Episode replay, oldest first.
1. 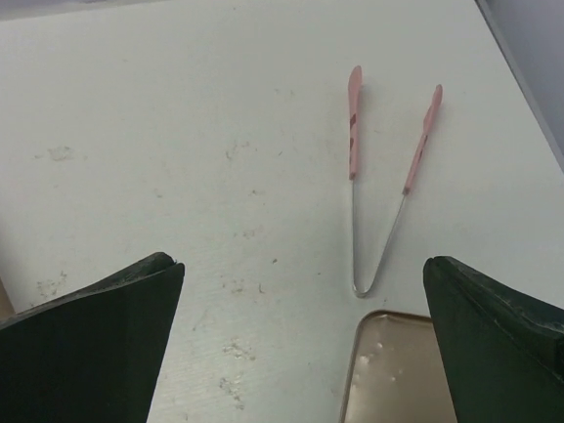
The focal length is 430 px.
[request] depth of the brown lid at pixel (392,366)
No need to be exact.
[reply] Relative to the camera, the brown lid at pixel (392,366) sits at a depth of 35 cm.
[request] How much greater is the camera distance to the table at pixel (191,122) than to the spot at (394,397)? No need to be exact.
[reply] In this image, the table at pixel (191,122) is behind the spot at (394,397) by roughly 12 cm.
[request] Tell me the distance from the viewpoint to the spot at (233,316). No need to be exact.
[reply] Along the camera's viewing axis, the spot at (233,316) is 37 cm out.
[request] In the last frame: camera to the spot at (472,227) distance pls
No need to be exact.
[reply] The spot at (472,227) is at a depth of 40 cm.
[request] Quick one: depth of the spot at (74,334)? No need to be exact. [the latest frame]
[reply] The spot at (74,334) lies at roughly 9 cm from the camera.
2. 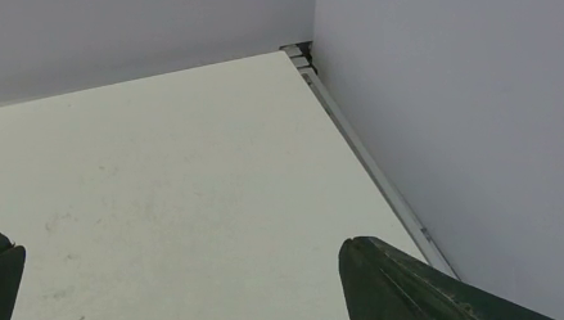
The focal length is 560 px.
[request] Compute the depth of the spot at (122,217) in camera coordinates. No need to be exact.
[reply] The spot at (122,217) sits 55 cm from the camera.
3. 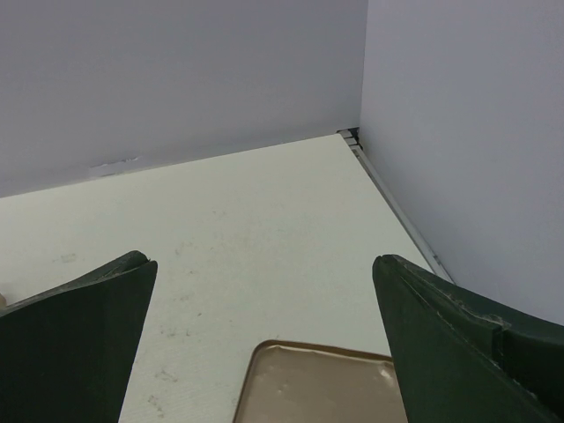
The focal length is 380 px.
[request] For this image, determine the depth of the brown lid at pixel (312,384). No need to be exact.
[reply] In camera coordinates, the brown lid at pixel (312,384) has a depth of 41 cm.
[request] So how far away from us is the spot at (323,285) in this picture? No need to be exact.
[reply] The spot at (323,285) is at a depth of 51 cm.
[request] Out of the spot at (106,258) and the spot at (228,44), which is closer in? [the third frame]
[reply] For the spot at (106,258) versus the spot at (228,44), closer to the camera is the spot at (106,258).
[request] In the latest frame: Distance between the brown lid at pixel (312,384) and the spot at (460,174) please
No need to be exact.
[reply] Going straight from the brown lid at pixel (312,384) to the spot at (460,174) covers 32 cm.
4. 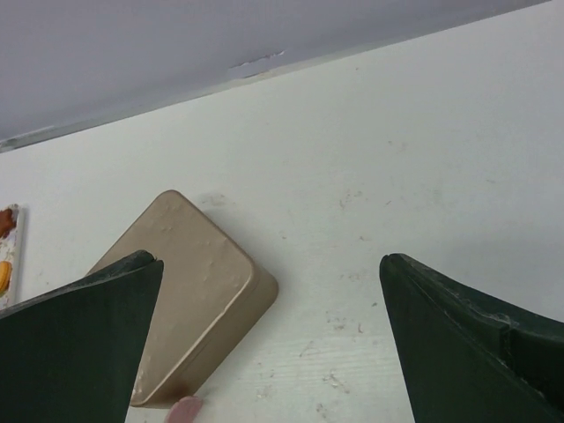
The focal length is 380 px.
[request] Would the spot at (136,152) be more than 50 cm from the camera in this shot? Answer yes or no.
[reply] yes
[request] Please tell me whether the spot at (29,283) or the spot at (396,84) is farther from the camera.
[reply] In this photo, of the spot at (29,283) and the spot at (396,84), the more distant one is the spot at (29,283).
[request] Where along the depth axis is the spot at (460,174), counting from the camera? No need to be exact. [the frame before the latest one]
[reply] The spot at (460,174) sits 51 cm from the camera.
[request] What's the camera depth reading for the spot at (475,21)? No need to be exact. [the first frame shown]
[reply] In camera coordinates, the spot at (475,21) has a depth of 51 cm.
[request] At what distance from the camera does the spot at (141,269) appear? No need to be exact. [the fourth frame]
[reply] From the lens, the spot at (141,269) is about 13 cm away.
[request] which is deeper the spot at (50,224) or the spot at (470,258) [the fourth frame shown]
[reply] Between the spot at (50,224) and the spot at (470,258), the object deeper in the scene is the spot at (50,224).
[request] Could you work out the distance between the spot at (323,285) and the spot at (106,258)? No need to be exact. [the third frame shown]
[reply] A straight line from the spot at (323,285) to the spot at (106,258) would be 33 cm long.
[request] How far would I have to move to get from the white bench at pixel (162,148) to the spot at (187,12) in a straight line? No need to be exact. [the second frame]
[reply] Measured point to point, the white bench at pixel (162,148) and the spot at (187,12) are 21 cm apart.
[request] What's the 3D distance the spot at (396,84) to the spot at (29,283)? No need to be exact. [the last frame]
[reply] The spot at (29,283) lies at a distance from the spot at (396,84) of about 61 cm.
